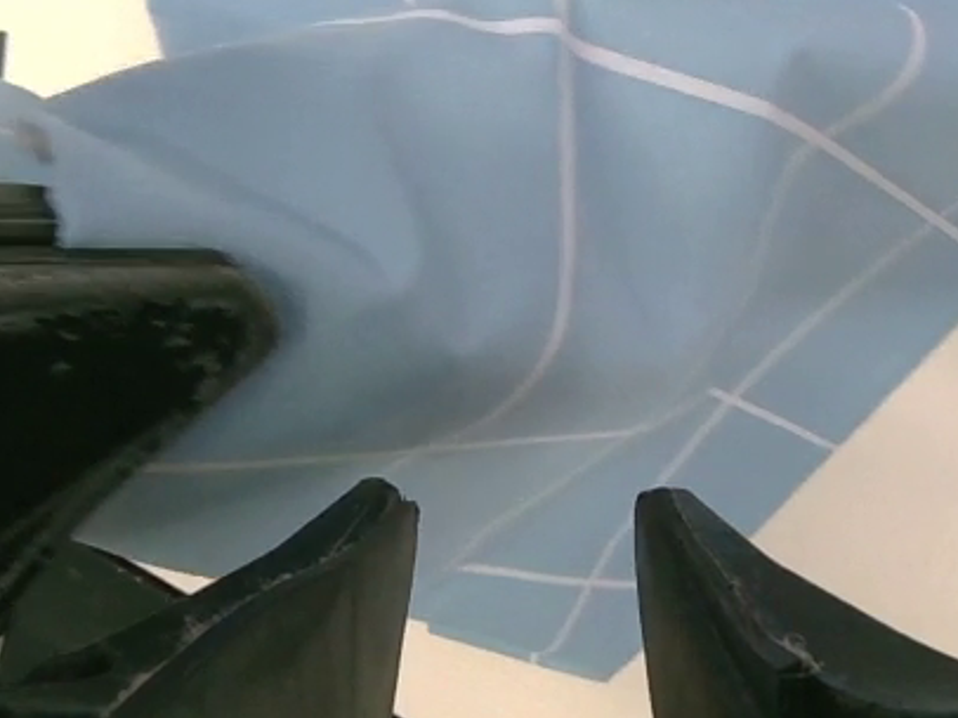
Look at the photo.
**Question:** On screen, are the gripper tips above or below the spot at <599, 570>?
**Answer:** above

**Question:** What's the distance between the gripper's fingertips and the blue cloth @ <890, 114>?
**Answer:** 19.8cm

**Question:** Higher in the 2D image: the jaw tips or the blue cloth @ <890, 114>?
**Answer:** the blue cloth @ <890, 114>

